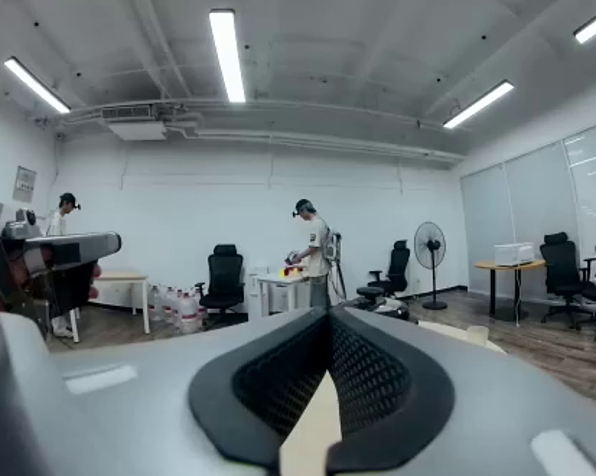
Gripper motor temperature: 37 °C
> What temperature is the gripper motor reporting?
37 °C
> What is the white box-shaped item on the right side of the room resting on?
A wooden-topped table
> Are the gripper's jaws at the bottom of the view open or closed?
Slightly open, touching or nearly touching at the far end
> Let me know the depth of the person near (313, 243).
8.5 ft.
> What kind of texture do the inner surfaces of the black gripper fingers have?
A textured, grid-like pattern
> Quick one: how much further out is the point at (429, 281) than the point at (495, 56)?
7.9 ft.
